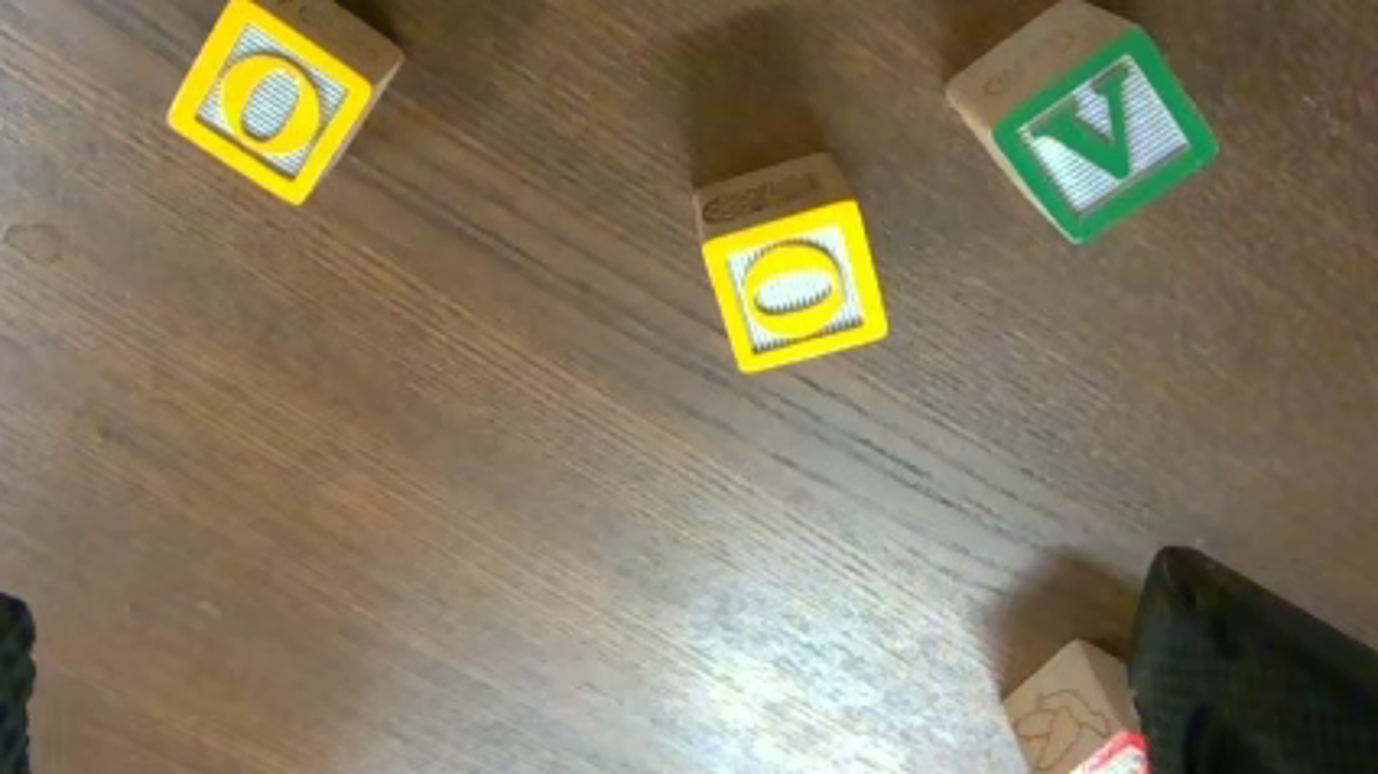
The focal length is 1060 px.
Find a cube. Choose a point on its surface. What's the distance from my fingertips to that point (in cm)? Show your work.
Where the fingertips would meet: pixel (535, 635), depth ~ 9.5 cm
Cube: pixel (297, 66), depth ~ 19.4 cm
Ahead = object depth - fingertip depth = 19.4 - 9.5 = 9.9 cm
Right of the fingertips ~ -4.5 cm
Down from the fingertips ~ -7.0 cm
Distance = sqrt(ahead**2 + right**2 + down**2) = sqrt(9.9**2 + (-4.5)**2 + (-7.0)**2) = 12.9 cm
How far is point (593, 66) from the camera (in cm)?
22.0
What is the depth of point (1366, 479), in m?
0.243
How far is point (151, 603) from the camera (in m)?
0.289
